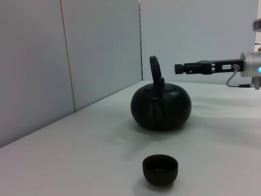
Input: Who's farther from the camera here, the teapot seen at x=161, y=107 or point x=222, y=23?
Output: Point x=222, y=23 is the farther one.
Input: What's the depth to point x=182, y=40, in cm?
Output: Point x=182, y=40 sits about 90 centimetres away.
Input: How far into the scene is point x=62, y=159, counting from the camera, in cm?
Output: Around 45 centimetres.
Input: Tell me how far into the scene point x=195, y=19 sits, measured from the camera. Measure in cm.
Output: I'd say 86 centimetres.
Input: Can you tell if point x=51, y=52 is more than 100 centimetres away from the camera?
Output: No
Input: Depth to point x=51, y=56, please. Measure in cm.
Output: Somewhere near 61 centimetres.
